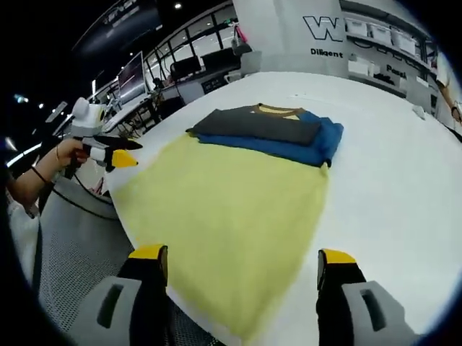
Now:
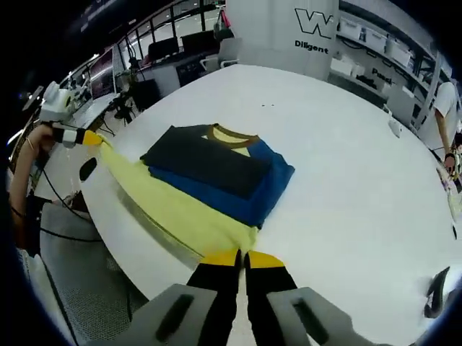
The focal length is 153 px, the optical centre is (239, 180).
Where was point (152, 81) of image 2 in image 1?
[178, 98]
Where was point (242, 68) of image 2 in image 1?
[266, 74]
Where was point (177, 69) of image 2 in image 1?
[203, 85]
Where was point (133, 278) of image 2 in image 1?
hidden
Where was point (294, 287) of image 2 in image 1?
on the gripper
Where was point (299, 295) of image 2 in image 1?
on the gripper
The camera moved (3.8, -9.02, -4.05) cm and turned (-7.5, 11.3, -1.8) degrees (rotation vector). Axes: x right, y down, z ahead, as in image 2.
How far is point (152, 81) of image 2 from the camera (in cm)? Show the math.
Match in image 1: (178, 98)
Lens distortion: too large to triangulate
Depth ≈ 174.3 cm
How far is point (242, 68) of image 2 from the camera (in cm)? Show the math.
Match in image 1: (266, 74)
Lens distortion: too large to triangulate
Depth ≈ 79.3 cm
